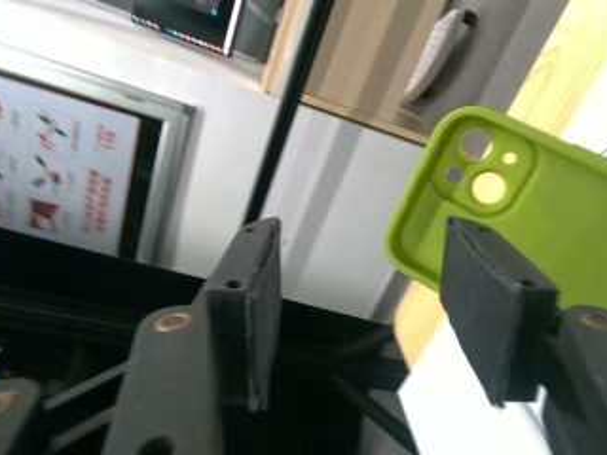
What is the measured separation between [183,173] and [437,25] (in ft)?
3.834

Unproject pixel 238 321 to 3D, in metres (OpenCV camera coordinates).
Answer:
(-0.012, 0.017, 0.075)

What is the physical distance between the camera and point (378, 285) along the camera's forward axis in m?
1.591

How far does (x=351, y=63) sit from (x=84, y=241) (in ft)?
3.315

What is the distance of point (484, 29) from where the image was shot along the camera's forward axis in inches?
59.95

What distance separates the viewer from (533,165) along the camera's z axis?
15.4 centimetres

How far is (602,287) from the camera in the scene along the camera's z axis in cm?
14.8

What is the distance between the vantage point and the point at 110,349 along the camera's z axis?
46.18 inches

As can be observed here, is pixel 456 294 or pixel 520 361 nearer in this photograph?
pixel 520 361

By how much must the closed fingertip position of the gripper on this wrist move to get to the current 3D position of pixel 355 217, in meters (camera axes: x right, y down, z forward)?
(0.167, -0.044, 1.311)

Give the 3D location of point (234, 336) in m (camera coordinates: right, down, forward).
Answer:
(-0.013, 0.020, 0.076)

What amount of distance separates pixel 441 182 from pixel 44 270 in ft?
3.981

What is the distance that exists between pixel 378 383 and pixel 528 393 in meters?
1.399

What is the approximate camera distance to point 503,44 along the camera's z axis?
1395 millimetres

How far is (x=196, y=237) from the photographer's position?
1.399 m

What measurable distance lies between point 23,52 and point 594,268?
4.386ft

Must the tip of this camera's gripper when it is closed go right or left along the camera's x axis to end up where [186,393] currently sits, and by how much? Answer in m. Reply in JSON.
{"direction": "left", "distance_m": 0.030}

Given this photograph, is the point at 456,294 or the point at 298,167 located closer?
the point at 456,294

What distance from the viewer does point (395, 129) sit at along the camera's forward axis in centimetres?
131.6

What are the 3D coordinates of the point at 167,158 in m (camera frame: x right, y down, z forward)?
(-0.405, -0.208, 1.251)

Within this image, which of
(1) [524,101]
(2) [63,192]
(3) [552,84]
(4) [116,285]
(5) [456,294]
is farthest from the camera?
(2) [63,192]

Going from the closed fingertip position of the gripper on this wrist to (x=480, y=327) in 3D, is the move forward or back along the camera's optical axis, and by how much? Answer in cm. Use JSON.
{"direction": "back", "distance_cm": 3.2}

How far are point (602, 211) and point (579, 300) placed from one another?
1.39 inches

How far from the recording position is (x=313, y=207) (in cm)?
139.7

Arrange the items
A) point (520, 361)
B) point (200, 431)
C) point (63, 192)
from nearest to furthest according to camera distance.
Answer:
1. point (200, 431)
2. point (520, 361)
3. point (63, 192)

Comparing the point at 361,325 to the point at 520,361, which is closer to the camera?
the point at 520,361

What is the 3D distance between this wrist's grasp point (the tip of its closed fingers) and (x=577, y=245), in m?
0.096
